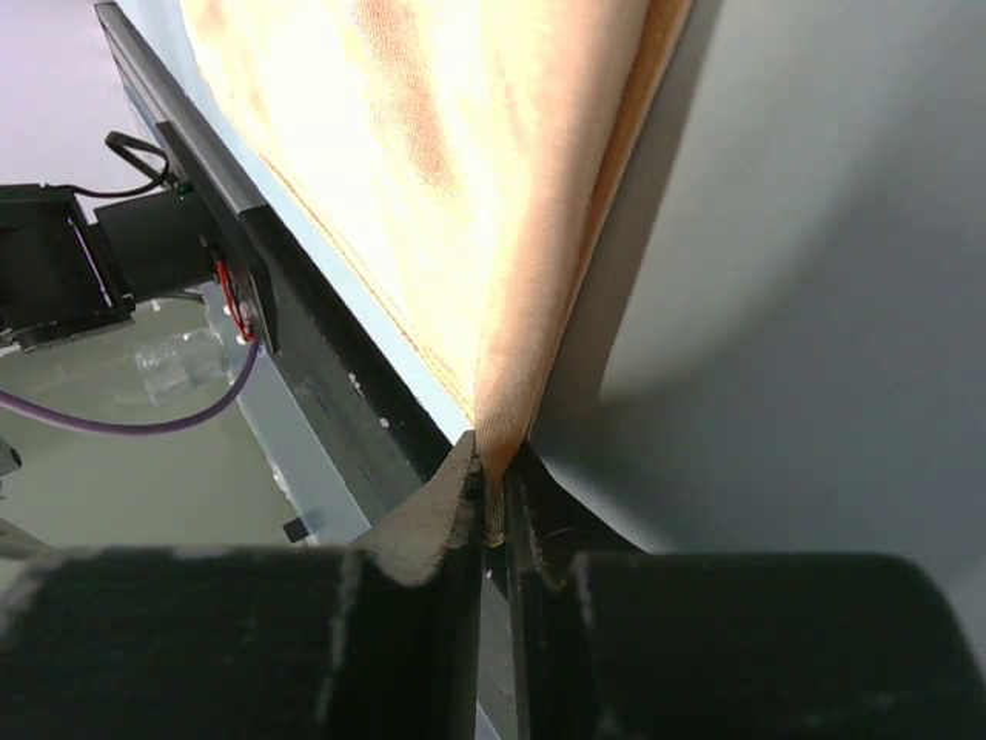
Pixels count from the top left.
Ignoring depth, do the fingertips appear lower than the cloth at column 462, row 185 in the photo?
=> yes
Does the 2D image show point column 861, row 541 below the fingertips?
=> yes
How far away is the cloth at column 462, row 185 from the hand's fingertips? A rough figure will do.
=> 6 centimetres
